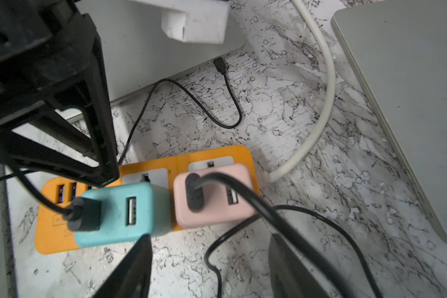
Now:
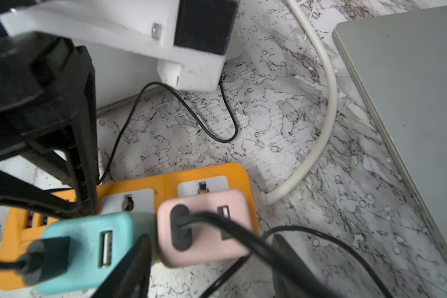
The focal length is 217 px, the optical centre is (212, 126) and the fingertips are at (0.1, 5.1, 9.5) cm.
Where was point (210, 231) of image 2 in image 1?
[218, 195]
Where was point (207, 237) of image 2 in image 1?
[216, 201]
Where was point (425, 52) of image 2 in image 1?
[421, 35]
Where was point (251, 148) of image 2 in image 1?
[254, 133]
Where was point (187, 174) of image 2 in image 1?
[196, 155]
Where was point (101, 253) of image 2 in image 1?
[127, 214]
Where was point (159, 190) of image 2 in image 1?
[172, 169]
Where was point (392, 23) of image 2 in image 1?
[391, 6]
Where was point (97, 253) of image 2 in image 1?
[124, 215]
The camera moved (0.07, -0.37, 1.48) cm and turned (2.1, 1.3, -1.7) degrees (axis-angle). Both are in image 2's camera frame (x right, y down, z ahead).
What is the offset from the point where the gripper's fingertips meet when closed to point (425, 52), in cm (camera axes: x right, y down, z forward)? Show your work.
Match in image 1: (421, 35)
Lens distortion: small
Without the rotation = (421, 35) rotated by (-2.1, -1.3, 1.7) degrees = (411, 52)
Parallax in x = 411 - 425 = -14 px
Pixels from centre = 411 - 212 = 199 px
Depth = (focal length · move right - pixels from centre · move ahead) / parallax = (217 · 0.07 - 199 · 1.48) / (-14) = (15.19 - 294.52) / (-14) = -279.33 / (-14) = 20.0 cm
Right of the camera ≈ 19.7 cm
Down from the camera ≈ -6.4 cm
From the fingertips = (right, down, depth) - fingertips = (19.7, -6.4, 20.0) - (0.1, 5.1, 9.5) = (19.6, -11.5, 10.5) cm
Between the fingers? no
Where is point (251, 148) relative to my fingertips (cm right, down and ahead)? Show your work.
Match in image 1: (254, 133)
Lens distortion: small
Without the rotation = (254, 133) rotated by (-2.1, -1.3, 1.7) degrees = (249, 142)
Parallax in y = 142 - 148 = -6 px, too small to triangulate
Estimated depth ≈ 18.6 cm
Right of the camera ≈ 3.3 cm
Down from the camera ≈ 1.7 cm
From the fingertips = (right, down, depth) - fingertips = (3.3, 1.7, 18.6) - (0.1, 5.1, 9.5) = (3.2, -3.4, 9.1) cm
Between the fingers? no
